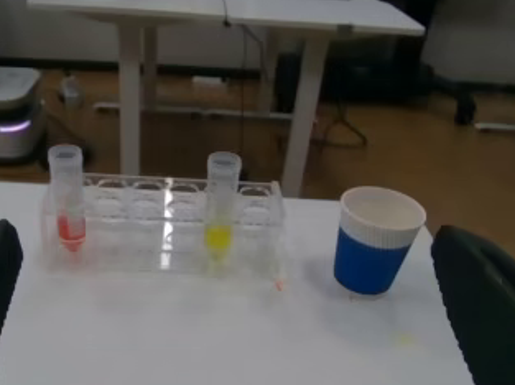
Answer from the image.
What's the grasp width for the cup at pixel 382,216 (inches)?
~2.5 inches
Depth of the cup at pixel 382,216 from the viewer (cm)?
~52.5 centimeters
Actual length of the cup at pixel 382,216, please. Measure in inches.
~4.0 inches
